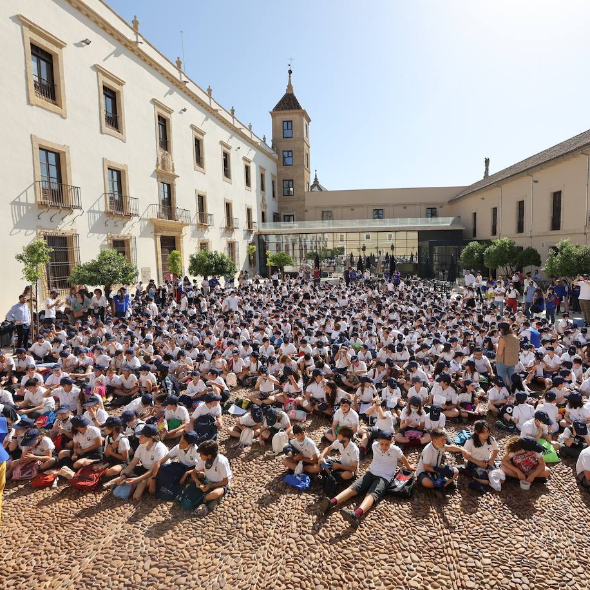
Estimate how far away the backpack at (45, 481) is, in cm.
586.3
